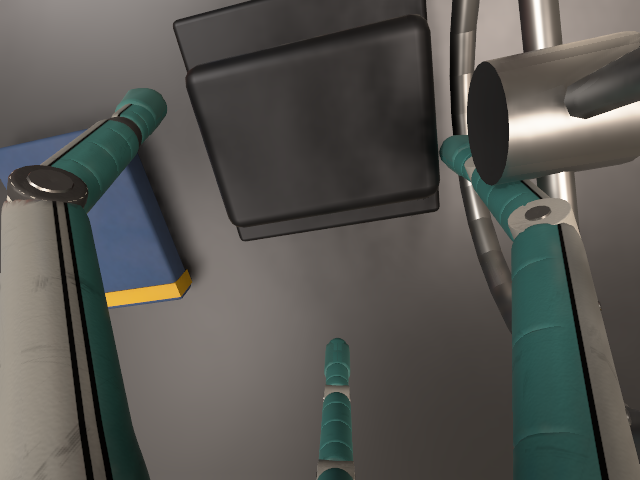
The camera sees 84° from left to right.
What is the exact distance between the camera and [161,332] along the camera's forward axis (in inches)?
12.12

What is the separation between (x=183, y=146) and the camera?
23.8 centimetres

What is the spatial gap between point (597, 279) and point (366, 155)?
21.4 cm

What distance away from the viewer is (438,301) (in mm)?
274

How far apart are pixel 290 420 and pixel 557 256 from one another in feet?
1.076

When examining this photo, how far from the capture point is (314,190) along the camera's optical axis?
0.171 meters

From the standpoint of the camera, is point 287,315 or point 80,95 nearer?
point 80,95

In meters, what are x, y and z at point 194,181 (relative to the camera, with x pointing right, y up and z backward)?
(-0.088, 0.041, -0.248)

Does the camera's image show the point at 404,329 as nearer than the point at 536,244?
No

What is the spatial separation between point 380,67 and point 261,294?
0.193 meters

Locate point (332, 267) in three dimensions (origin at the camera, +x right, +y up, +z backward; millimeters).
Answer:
(9, -21, -268)

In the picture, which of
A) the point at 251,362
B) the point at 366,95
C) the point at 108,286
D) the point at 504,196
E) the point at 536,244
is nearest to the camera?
the point at 536,244

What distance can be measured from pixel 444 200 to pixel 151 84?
20.5 cm

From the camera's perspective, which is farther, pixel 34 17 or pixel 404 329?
pixel 404 329

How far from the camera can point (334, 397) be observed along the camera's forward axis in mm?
176

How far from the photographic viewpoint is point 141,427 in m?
0.363

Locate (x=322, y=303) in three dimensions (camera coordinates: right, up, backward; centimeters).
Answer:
(0.2, -5.1, -28.3)

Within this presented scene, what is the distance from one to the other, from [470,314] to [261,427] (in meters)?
0.229

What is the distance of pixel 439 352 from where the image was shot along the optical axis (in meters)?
0.294

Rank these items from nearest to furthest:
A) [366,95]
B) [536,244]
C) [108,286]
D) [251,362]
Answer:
[536,244] → [366,95] → [108,286] → [251,362]

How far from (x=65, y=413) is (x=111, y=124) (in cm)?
9.5

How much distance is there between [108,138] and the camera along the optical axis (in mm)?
105

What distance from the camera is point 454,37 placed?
166 mm
